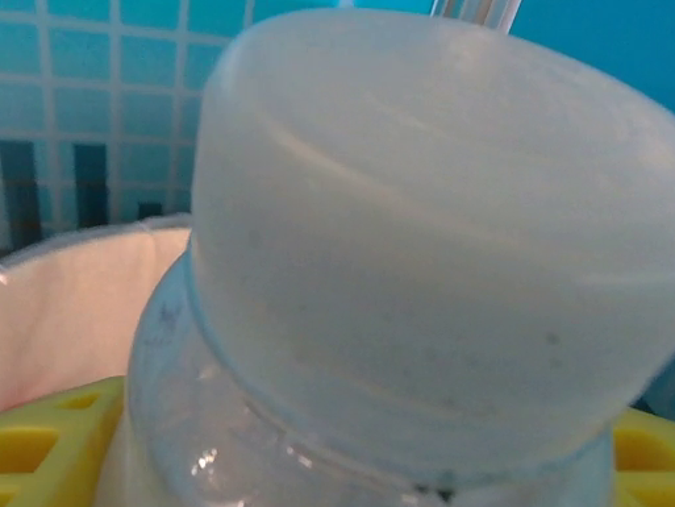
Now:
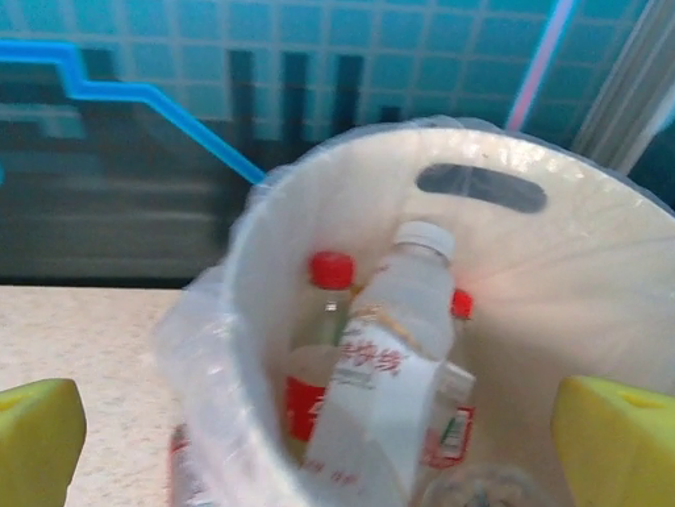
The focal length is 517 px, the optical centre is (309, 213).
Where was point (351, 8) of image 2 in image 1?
[81, 89]
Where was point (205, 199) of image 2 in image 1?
out of view
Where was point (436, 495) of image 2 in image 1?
out of view
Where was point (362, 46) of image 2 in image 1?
[102, 133]
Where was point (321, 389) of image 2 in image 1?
out of view
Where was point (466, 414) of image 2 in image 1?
out of view
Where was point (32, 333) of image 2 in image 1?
out of view
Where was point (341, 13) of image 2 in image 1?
[68, 95]
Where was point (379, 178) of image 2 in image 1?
[107, 297]
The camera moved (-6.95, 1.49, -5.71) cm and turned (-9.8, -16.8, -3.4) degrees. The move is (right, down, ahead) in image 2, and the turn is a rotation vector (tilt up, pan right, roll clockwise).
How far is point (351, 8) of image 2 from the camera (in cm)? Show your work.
In image 1: (81, 89)
Lens distortion: small
Corrected for the turn = (81, 89) rotated by (9.8, 16.8, 3.4) degrees = (248, -5)
Shift in x = 248 − 351 = -103 px
Pixels from centre = 248 − 309 = -61 px
Depth = (focal length × move right − pixels from centre × move ahead) ÷ shift = (517 × (-6.95) − (-61) × (-5.71)) ÷ (-103) = (-3593.15 − 348.31) ÷ (-103) = -3941.46 ÷ (-103) = 38.3 cm
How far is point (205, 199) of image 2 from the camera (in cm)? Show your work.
In image 1: out of view, so can't triangulate
Depth ≈ 50.5 cm
